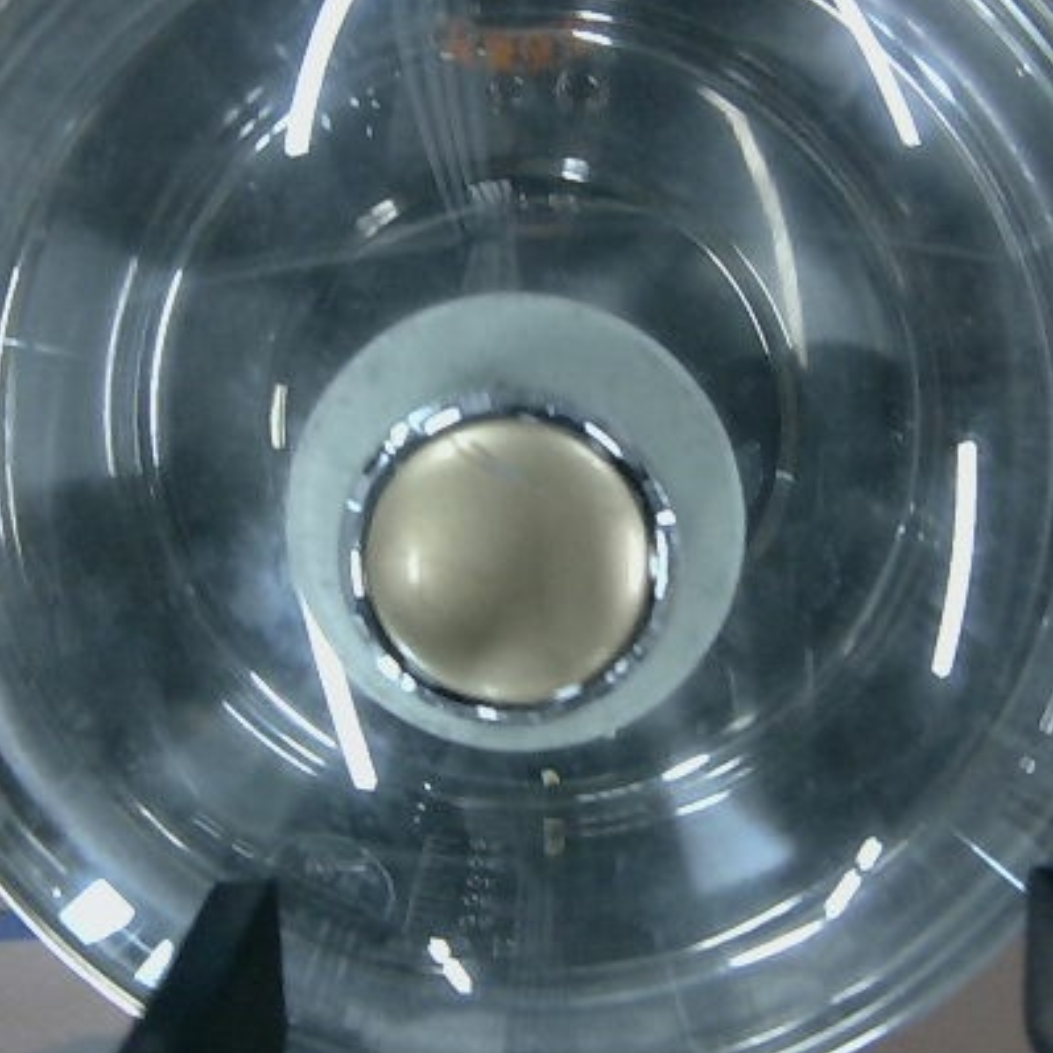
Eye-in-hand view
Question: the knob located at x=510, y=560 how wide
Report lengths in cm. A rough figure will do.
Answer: 4

